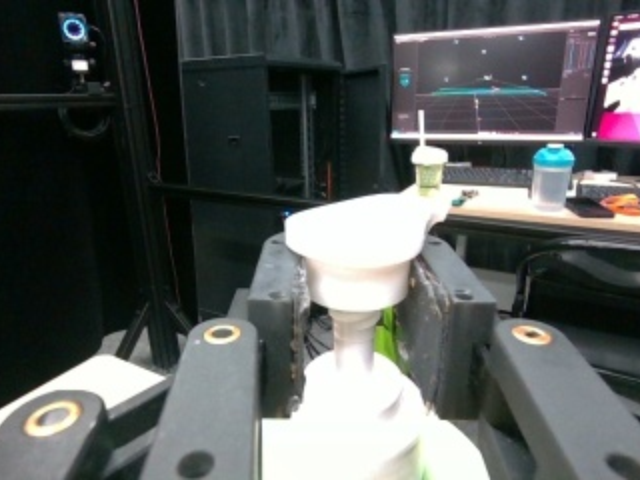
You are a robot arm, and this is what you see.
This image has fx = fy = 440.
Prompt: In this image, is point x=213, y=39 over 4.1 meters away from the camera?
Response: No

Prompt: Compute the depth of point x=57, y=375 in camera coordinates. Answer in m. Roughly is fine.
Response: 1.5 meters

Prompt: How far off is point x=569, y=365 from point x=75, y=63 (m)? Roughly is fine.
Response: 1.5 meters

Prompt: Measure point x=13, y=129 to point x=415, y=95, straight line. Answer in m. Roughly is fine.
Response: 1.2 meters

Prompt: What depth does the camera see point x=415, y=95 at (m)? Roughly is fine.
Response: 1.5 meters

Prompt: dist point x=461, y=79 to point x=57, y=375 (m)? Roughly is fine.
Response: 1.7 meters

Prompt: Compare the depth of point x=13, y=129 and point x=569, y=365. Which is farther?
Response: Point x=13, y=129

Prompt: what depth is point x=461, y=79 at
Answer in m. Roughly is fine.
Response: 1.4 meters

